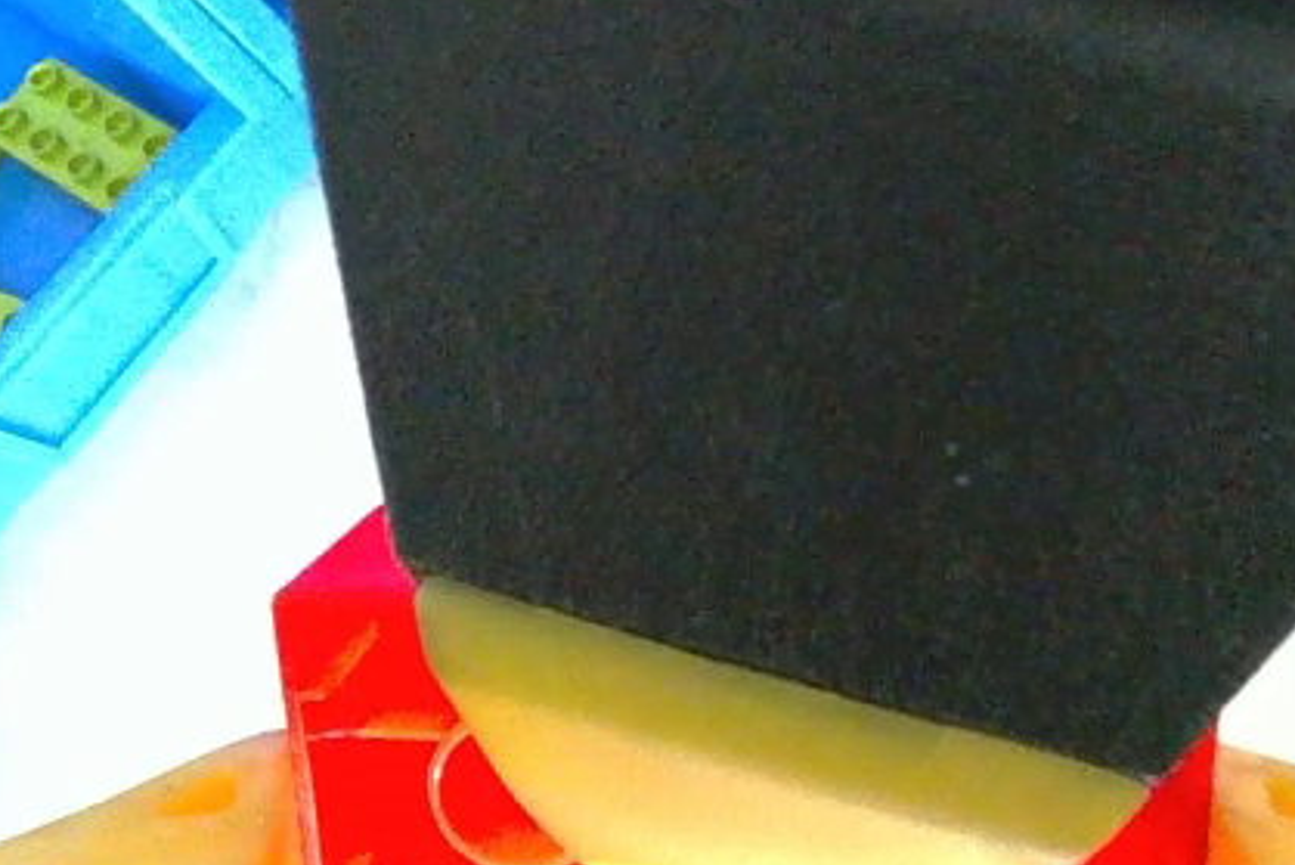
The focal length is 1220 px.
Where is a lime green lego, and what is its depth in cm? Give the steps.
Position in the image: (85, 137)
Edge pixels: (51, 177), (105, 90)
Span in pixels = √((105 − 51)² + (177 − 90)²) = 102 px
Actual span ≈ 3.0 cm
Depth = focal length × actual span ÷ span in pixels = 1220 × 3.0 ÷ 102 = 35.9 cm
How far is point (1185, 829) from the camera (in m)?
0.08
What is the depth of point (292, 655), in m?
0.08
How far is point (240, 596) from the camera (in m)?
0.33
